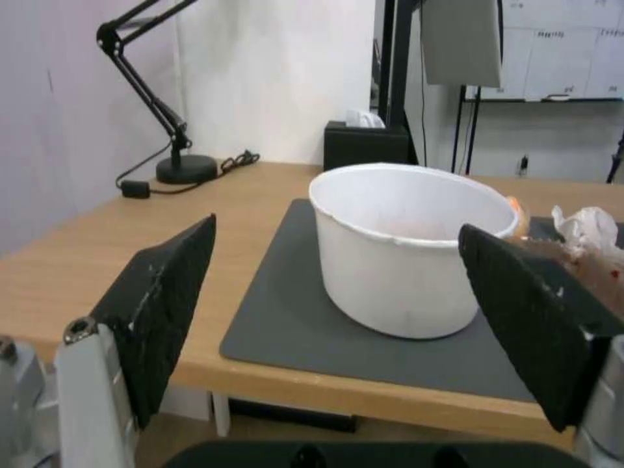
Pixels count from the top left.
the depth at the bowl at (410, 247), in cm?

28.0 centimetres or so.

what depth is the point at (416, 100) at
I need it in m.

Close to 2.851 metres.

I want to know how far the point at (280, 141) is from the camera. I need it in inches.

Estimated at 35.9 inches.

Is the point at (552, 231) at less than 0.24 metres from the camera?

No.

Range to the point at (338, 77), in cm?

About 84.4 centimetres.

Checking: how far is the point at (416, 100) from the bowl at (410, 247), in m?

~2.862 metres

